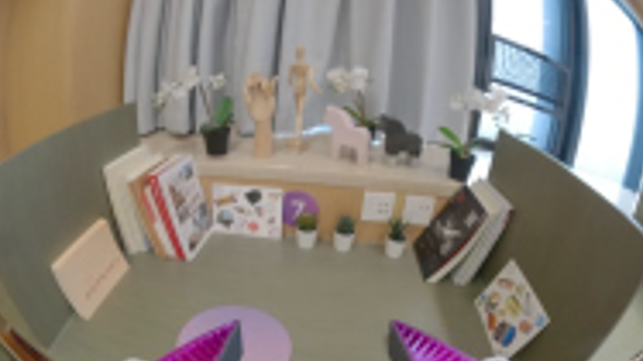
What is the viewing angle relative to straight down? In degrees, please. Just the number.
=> 67
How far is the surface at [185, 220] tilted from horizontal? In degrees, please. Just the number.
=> 78
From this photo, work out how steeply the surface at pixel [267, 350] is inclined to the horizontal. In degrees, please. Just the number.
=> 1
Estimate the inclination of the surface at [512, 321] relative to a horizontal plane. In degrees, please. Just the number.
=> 67
